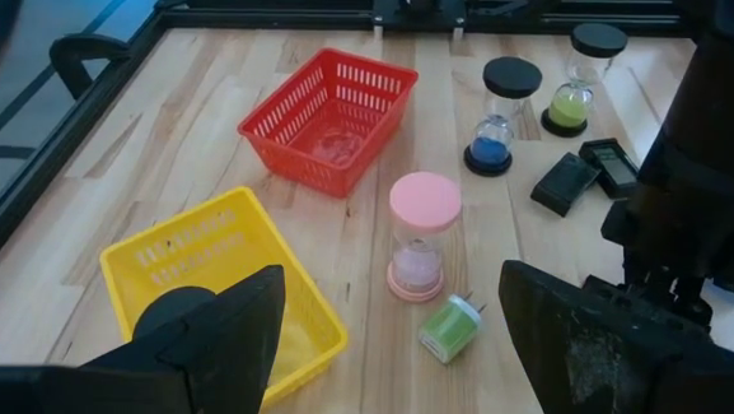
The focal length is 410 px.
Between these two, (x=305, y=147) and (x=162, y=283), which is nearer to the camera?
(x=162, y=283)

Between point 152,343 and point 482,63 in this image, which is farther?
point 482,63

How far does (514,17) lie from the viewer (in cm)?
54.7

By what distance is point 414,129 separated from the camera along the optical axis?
17.37 inches

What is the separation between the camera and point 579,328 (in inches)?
2.95

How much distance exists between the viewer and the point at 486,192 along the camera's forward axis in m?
0.39

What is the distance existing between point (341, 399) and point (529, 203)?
0.771ft

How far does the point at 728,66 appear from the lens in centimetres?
15.5

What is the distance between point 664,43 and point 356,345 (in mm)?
562

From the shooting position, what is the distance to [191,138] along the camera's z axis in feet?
1.45

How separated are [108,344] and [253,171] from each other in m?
0.19

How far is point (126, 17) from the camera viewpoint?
2.40 m

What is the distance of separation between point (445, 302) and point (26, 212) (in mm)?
389

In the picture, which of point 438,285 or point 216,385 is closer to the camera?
point 216,385

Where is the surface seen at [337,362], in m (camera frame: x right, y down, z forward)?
(-0.021, 0.109, 0.288)

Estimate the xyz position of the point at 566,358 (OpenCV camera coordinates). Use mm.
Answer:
(38, 29, 79)

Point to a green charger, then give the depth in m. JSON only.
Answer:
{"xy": [449, 328], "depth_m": 0.275}

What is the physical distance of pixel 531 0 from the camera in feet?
1.75
